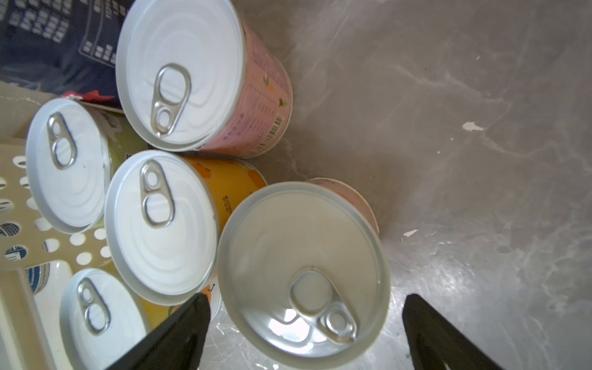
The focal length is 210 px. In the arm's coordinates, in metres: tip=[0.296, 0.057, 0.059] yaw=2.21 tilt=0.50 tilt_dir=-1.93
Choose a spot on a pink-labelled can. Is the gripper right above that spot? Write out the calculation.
Pink-labelled can: at (304, 273)
Spot straight below the gripper: (303, 305)
Gap right in the picture ≈ 0.003 m
Gap up in the picture ≈ 0.017 m
Picture right, in the arm's axes = (cos(yaw), sin(yaw)) = (cos(2.21), sin(2.21)) = (-0.597, 0.803)
Picture up, in the arm's axes = (-sin(yaw), cos(yaw)) = (-0.803, -0.597)
Move = gap right × picture right + gap up × picture up = 0.003 × (-0.597, 0.803) + 0.017 × (-0.803, -0.597) = (-0.015, -0.008) m
Target = tip + move = (0.296, 0.057) + (-0.015, -0.008) = (0.281, 0.049) m
Length of the move = √((-0.015)² + (-0.008)²) = 0.017 m
Lined up (within 0.02 m)? 0.017 < 0.02, so yes
